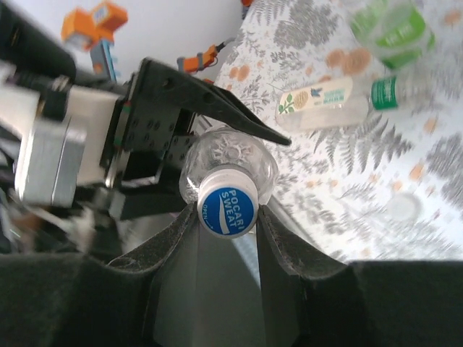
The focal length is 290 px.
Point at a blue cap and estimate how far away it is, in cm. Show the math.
Position in the image: (229, 209)
Edges: (197, 201), (258, 201)
Apparent span = 258 - 197 = 61 px
Actual span ≈ 3.0 cm
Distance from the camera = focal length · actual span / apparent span = 290 · 3.0 / 61 = 14.3 cm
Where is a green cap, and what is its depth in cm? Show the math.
Position in the image: (383, 92)
Edges: (383, 79), (385, 109)
Apparent span = √((385 - 383)² + (109 - 79)²) = 30 px
Actual span ≈ 3.7 cm
Distance from the camera = focal length · actual span / apparent span = 290 · 3.7 / 30 = 35.8 cm
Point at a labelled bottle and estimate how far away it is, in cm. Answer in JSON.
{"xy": [318, 108], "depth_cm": 39.3}
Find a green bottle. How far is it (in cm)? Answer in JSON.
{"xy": [394, 29], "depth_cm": 29.6}
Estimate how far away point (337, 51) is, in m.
0.460
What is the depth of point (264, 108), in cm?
57.7
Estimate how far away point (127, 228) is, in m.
1.054
